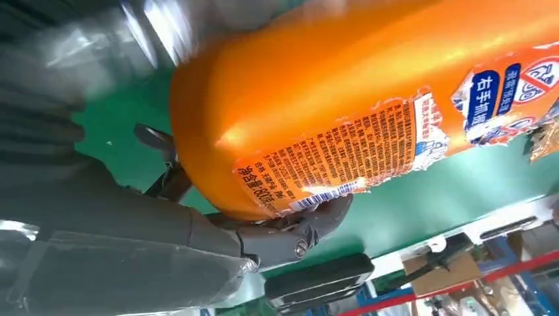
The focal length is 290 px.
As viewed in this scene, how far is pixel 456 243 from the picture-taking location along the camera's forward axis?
80.6 centimetres

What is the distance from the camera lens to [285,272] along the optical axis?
63.7cm

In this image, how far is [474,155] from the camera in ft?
1.15

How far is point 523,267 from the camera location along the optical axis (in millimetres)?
1827

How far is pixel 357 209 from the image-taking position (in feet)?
1.34

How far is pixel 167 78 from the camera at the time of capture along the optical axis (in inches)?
5.88

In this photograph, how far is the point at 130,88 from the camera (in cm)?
15.0

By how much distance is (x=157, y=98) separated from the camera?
16.0 centimetres

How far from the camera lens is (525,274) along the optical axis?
6.073 feet
